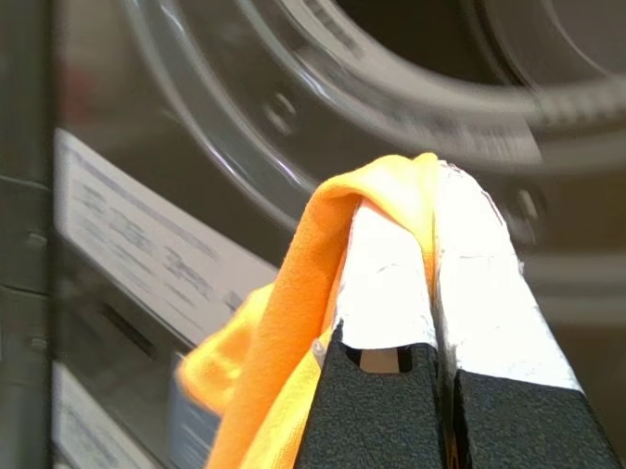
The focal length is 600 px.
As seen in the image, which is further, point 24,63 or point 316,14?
point 24,63

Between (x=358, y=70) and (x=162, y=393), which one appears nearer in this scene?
(x=358, y=70)

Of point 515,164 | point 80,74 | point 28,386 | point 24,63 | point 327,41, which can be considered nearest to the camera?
point 515,164

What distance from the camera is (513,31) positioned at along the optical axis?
28.1cm

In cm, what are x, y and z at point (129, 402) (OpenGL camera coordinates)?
(-15.1, -14.0, -52.6)

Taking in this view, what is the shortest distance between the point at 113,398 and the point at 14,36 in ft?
1.09

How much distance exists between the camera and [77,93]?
0.47 meters

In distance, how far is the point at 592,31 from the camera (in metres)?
0.26

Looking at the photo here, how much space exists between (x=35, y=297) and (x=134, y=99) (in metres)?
0.36

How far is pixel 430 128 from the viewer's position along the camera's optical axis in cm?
30.9

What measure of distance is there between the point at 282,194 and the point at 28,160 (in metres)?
0.37

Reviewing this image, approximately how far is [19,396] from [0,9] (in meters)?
0.45

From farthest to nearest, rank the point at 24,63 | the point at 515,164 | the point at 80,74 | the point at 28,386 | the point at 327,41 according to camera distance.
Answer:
the point at 28,386
the point at 24,63
the point at 80,74
the point at 327,41
the point at 515,164

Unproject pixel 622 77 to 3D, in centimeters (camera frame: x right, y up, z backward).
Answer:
(13.5, 6.9, -24.8)

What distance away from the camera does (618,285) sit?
25.0cm

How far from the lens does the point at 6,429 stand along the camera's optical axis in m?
0.80

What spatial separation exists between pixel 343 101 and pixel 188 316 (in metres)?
0.19

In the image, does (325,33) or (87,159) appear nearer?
(325,33)

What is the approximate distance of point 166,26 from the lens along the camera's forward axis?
404mm

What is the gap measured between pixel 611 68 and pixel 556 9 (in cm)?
3.9

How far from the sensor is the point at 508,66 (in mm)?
285

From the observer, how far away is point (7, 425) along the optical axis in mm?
789

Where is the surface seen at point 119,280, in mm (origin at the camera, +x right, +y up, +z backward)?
(-149, -35, -487)
